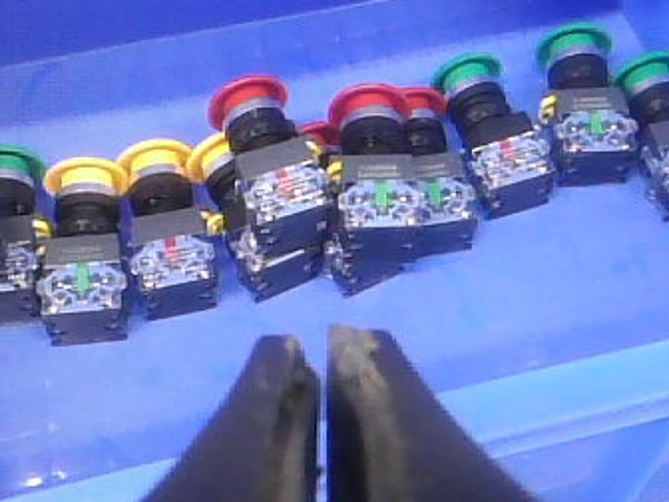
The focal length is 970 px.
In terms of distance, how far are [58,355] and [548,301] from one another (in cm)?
21.7

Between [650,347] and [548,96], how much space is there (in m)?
0.243

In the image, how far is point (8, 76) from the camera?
20.05 inches

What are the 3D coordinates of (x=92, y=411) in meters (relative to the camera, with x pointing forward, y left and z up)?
(0.415, 0.101, -0.067)

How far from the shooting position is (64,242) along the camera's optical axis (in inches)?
16.61

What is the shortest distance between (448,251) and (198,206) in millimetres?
119

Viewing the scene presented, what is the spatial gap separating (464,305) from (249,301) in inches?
3.81

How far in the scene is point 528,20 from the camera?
537 millimetres

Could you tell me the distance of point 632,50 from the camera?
520 millimetres

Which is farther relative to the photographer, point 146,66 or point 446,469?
point 146,66

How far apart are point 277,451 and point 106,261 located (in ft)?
1.104

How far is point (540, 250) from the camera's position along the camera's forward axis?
45.7cm

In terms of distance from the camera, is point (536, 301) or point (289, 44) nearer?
point (536, 301)

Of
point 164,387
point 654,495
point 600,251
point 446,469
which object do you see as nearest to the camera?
point 446,469

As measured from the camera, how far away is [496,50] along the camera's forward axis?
0.524m

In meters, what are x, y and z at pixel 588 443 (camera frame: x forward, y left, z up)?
(0.296, -0.075, -0.056)

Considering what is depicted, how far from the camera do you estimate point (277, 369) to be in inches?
4.57

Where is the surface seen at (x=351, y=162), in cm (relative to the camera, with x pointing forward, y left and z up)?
(41.5, -0.7, 3.8)

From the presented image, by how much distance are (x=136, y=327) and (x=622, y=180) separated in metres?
0.240

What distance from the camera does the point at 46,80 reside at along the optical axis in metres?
0.508

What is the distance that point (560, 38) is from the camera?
48.8 cm

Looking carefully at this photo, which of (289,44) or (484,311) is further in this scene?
(289,44)

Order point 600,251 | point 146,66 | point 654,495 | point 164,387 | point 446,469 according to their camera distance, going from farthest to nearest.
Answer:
point 146,66
point 600,251
point 164,387
point 654,495
point 446,469
